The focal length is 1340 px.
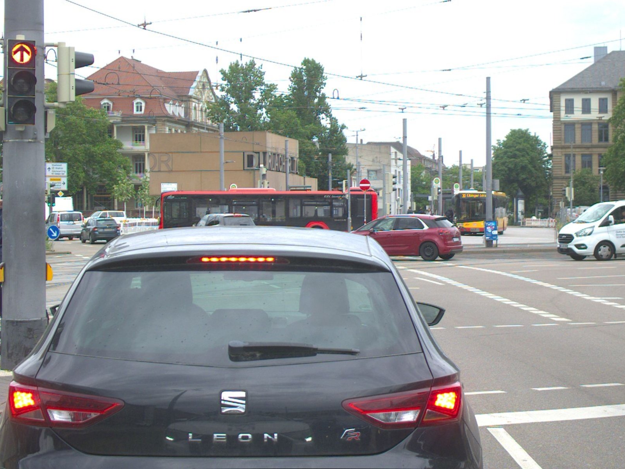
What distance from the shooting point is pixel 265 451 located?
417 cm

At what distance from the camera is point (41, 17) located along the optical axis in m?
12.9

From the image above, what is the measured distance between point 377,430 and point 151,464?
28.3 inches

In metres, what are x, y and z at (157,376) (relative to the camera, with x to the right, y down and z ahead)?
(-0.50, 0.45, 4.27)

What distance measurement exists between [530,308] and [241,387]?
19116 millimetres

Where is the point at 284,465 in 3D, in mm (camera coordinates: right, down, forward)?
(-87, 721, 4204)

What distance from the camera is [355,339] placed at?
4368 mm

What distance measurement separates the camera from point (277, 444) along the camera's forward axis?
13.6 feet

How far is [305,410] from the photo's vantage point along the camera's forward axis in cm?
425

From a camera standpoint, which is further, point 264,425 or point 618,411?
point 618,411

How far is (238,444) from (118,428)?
0.38m

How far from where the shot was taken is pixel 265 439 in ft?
13.6

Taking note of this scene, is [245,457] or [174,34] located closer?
[245,457]

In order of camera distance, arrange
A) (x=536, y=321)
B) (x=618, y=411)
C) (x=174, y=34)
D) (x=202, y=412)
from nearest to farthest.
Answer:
(x=202, y=412), (x=618, y=411), (x=536, y=321), (x=174, y=34)

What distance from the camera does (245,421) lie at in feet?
13.7

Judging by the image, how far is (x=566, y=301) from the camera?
24.9m

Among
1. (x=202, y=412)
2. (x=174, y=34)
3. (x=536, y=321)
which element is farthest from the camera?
(x=174, y=34)

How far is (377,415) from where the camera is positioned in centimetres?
424

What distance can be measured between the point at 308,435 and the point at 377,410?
0.23m

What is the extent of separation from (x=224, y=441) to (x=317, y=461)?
0.30 metres

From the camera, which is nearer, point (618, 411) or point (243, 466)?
point (243, 466)

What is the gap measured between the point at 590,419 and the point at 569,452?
159cm

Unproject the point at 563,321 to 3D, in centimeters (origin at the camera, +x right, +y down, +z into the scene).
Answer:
(382, 132, 2041)
